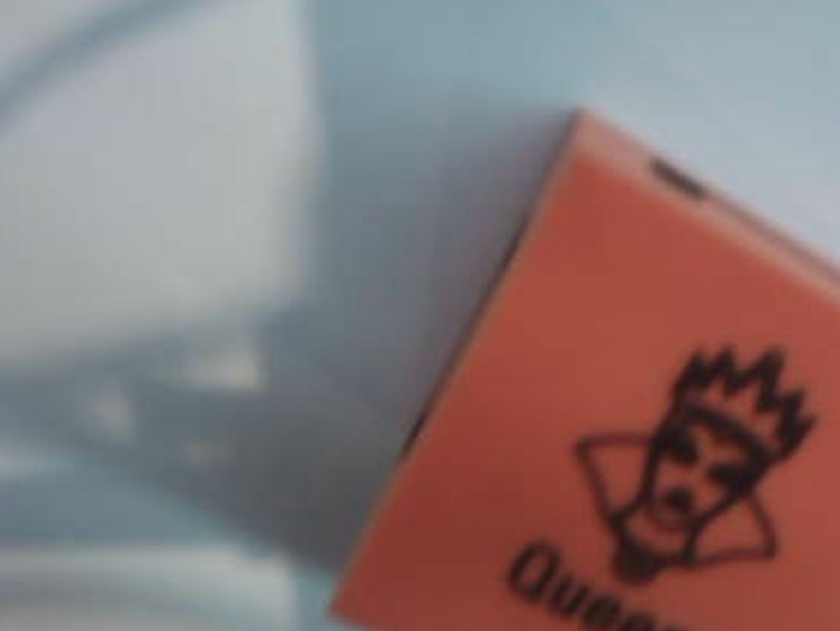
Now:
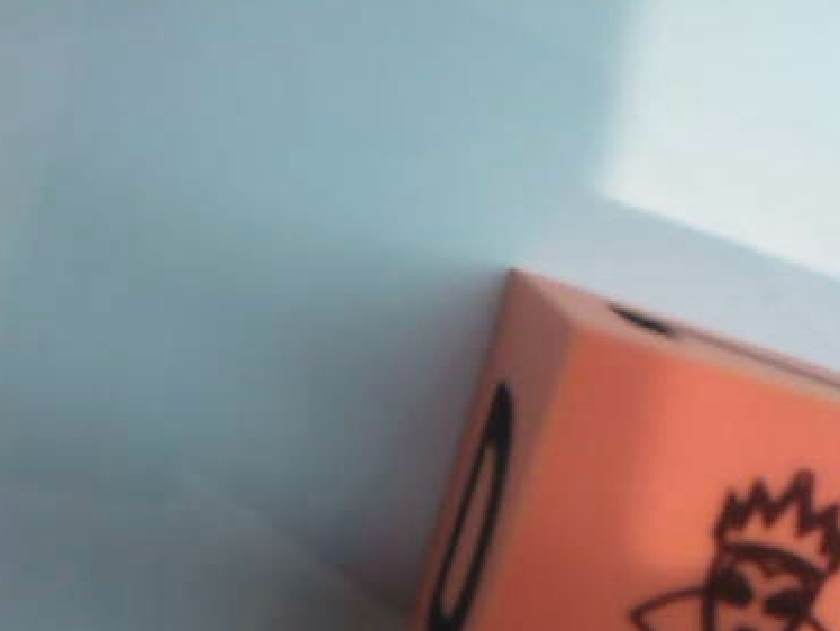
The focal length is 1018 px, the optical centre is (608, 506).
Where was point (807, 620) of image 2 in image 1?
moved
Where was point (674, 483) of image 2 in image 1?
moved
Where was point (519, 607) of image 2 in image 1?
moved
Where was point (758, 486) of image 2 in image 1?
moved
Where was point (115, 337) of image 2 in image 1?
out of view
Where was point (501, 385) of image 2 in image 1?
moved
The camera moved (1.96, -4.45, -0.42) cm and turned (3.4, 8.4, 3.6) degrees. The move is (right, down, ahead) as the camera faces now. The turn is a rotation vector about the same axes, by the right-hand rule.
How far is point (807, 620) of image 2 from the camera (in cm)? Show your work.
Match in image 1: it moved, so can't triangulate
Estimated depth ~ 8.8 cm
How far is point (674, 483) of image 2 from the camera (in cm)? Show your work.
Match in image 1: it moved, so can't triangulate
Estimated depth ~ 8.2 cm
